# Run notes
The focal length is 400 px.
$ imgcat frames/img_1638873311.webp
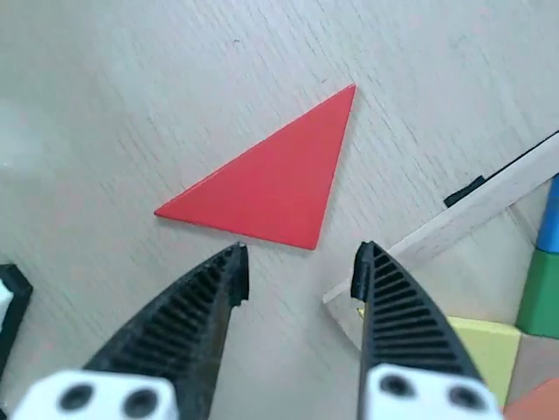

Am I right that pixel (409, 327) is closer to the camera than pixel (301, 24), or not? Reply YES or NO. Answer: YES
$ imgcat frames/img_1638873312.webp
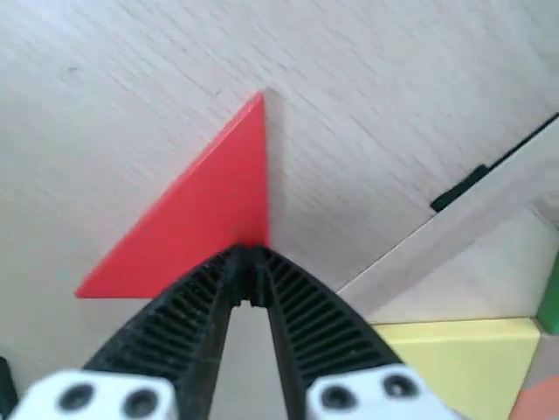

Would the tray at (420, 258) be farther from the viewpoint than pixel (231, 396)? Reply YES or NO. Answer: NO
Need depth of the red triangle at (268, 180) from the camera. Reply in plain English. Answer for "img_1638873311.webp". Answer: The depth is 165 millimetres.
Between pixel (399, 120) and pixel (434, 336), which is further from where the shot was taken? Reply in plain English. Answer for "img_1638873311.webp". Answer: That would be pixel (399, 120).
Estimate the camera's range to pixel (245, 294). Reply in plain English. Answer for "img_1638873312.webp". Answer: 122 millimetres or so.
